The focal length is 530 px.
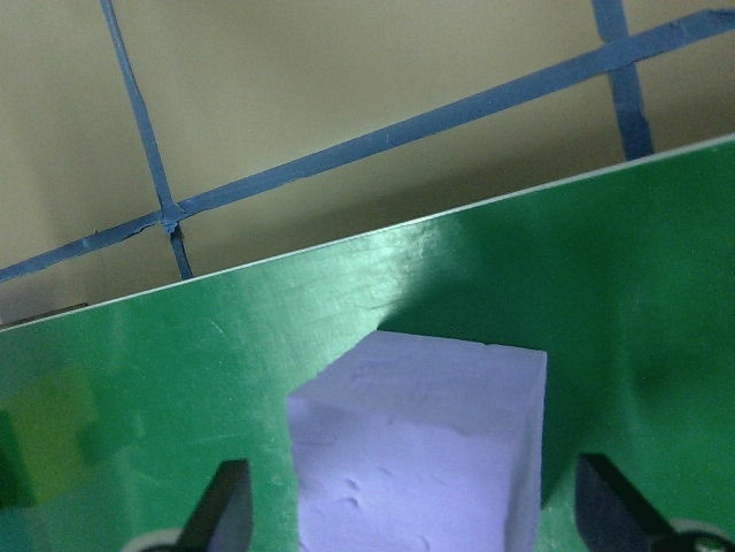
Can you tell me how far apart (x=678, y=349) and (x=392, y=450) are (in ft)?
0.282

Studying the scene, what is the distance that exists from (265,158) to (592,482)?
21.0 cm

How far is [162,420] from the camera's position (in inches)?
9.36

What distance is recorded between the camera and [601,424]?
0.528 feet

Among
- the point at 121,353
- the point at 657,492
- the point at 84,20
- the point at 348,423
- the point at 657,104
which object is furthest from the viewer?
the point at 84,20

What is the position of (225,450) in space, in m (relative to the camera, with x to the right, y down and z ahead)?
(-0.062, 0.075, 0.226)

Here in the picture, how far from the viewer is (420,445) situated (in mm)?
126

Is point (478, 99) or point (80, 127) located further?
point (80, 127)

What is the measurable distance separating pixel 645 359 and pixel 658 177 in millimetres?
51

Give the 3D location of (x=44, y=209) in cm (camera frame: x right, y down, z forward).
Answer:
(-21.7, -4.3, 35.0)

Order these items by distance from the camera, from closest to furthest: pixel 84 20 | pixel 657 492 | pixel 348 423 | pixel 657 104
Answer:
pixel 348 423
pixel 657 492
pixel 657 104
pixel 84 20

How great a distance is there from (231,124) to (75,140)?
4.73 inches

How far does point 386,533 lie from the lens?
133 millimetres

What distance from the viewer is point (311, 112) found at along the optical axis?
0.258m

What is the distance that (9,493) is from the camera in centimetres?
29.8

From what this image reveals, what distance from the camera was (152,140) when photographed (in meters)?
0.301

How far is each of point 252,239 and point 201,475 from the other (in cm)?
12.0

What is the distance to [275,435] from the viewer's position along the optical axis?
0.699 feet

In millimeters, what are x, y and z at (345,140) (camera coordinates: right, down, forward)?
(-13, -64, 253)

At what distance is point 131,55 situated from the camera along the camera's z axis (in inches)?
11.65

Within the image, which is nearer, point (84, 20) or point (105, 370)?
point (105, 370)

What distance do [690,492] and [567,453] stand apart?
0.035 metres
